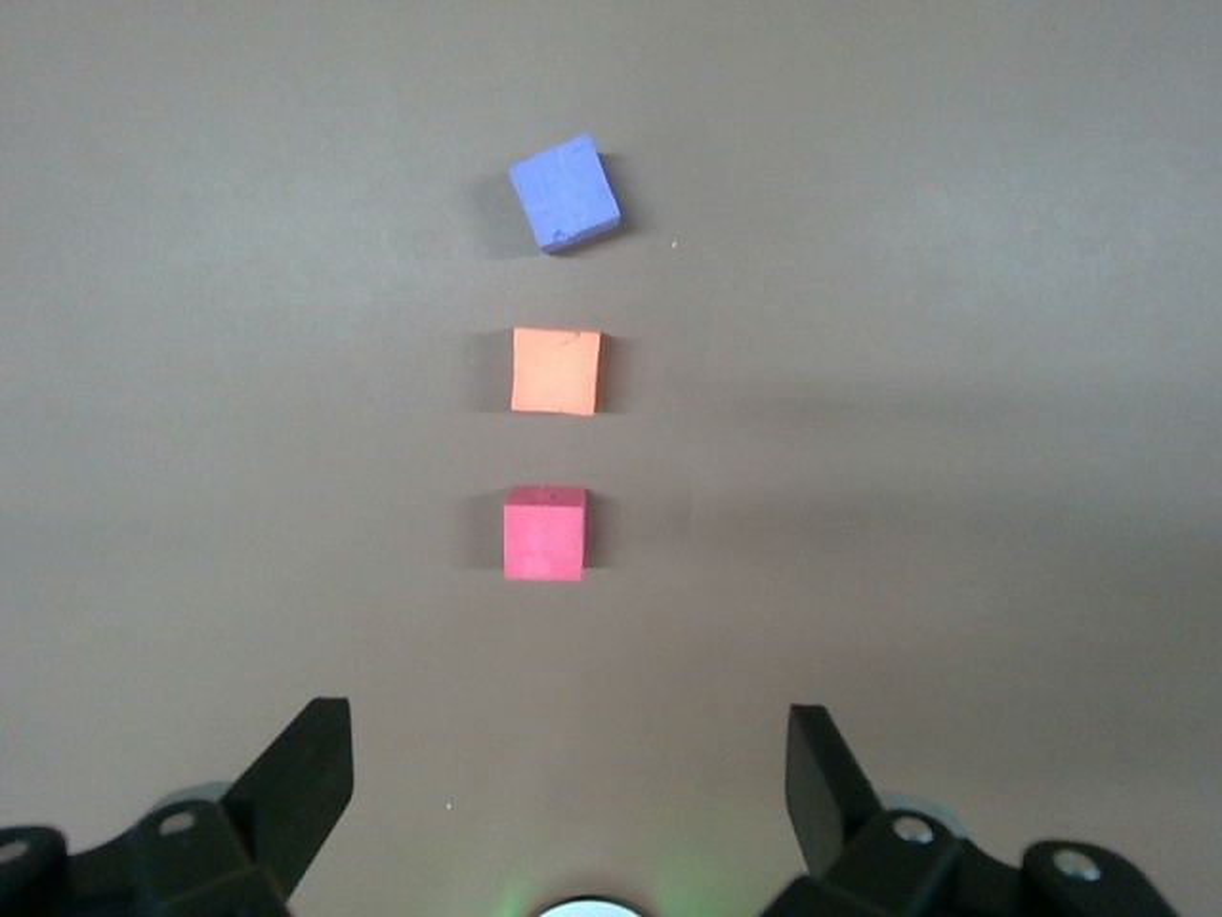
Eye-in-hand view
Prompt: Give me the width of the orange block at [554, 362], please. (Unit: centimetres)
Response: It measures about 6.0 cm.

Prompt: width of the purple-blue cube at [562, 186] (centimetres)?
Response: 5.9 cm, roughly.

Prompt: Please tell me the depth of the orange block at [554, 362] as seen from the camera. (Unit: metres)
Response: It's roughly 0.543 m from the lens.

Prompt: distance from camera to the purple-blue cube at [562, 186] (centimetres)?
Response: It's roughly 50.8 cm from the lens.

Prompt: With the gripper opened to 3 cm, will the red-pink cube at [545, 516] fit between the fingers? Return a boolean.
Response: false

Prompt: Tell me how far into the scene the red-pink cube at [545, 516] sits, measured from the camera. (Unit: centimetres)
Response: Looks like 55.8 cm.

